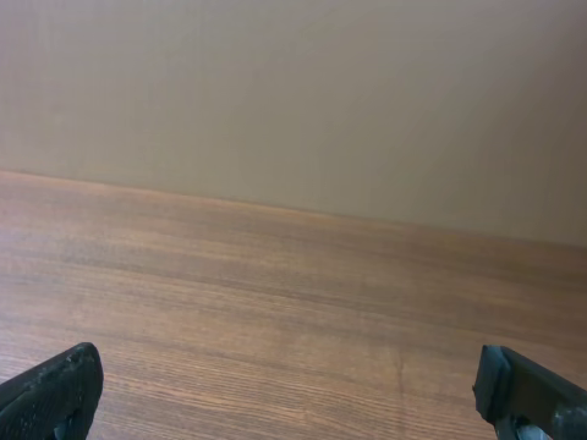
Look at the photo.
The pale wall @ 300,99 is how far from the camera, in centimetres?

About 56.8 cm

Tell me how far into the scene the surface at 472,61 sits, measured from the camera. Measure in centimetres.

About 52.0 cm

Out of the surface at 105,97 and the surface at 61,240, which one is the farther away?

The surface at 105,97

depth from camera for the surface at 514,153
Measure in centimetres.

About 56.4 cm

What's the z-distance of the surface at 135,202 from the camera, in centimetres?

About 60.6 cm

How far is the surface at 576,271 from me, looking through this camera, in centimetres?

About 53.4 cm

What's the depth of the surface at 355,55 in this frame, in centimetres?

About 53.4 cm

